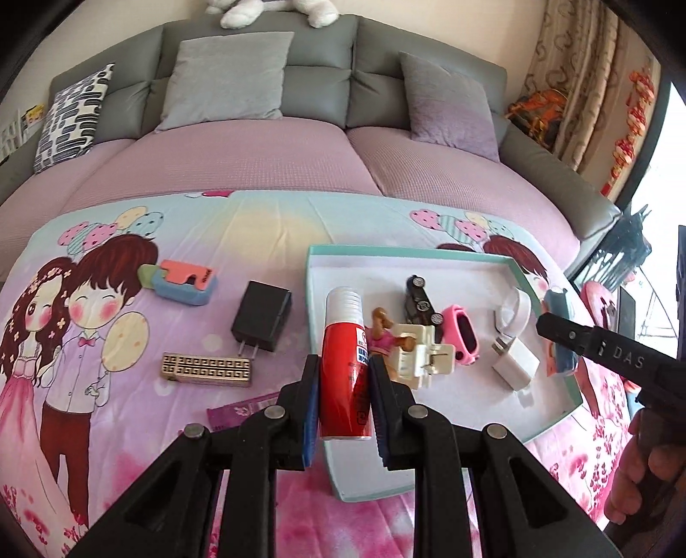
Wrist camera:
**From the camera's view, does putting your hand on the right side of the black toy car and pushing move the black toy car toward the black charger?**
yes

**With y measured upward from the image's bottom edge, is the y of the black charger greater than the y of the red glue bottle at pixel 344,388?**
yes

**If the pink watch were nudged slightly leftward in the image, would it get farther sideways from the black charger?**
no

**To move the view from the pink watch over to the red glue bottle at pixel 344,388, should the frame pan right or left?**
left

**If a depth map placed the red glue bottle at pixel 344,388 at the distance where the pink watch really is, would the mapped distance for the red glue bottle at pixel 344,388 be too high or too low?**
too high

